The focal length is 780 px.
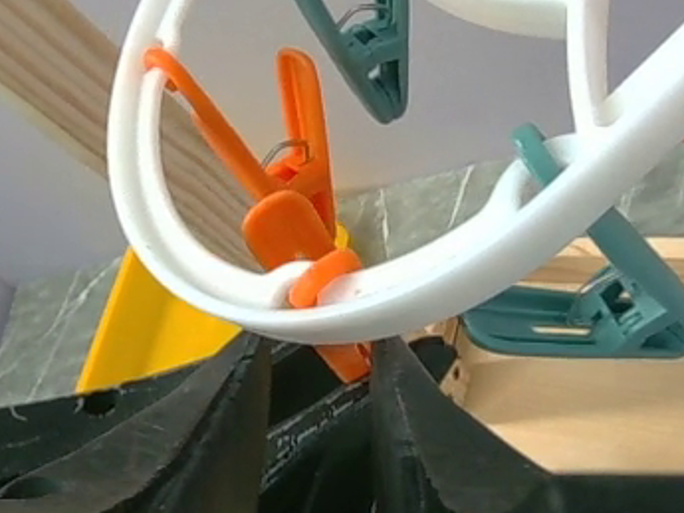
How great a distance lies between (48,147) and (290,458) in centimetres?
65.7

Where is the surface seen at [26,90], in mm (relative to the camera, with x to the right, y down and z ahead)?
(-119, -63, 292)

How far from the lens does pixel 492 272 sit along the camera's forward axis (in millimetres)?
126

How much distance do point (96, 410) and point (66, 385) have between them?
2.382 feet

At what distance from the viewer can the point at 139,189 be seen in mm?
159

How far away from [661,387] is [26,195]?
2.146 feet

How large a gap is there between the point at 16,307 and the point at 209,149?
2.341 feet

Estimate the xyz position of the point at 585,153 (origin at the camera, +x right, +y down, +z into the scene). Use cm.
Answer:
(3.8, -1.6, 12.0)

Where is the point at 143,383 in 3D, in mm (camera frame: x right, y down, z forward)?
(-50, 32, 196)

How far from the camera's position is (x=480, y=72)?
618 mm

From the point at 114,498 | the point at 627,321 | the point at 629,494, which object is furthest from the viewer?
the point at 627,321

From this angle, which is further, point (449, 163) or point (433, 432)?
point (449, 163)

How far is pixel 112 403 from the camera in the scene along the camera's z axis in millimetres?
192

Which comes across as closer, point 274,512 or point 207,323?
point 274,512

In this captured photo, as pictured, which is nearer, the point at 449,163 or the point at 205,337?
the point at 449,163

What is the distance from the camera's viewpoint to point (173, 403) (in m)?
0.10

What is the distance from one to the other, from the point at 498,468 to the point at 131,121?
0.383ft

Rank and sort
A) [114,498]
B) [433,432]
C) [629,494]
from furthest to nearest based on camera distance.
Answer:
[433,432], [114,498], [629,494]

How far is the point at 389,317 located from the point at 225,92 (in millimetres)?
558

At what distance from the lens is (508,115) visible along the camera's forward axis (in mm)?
656

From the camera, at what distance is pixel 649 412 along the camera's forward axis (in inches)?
20.81

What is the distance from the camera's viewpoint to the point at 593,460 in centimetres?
53.2

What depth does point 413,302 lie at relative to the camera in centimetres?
12.9
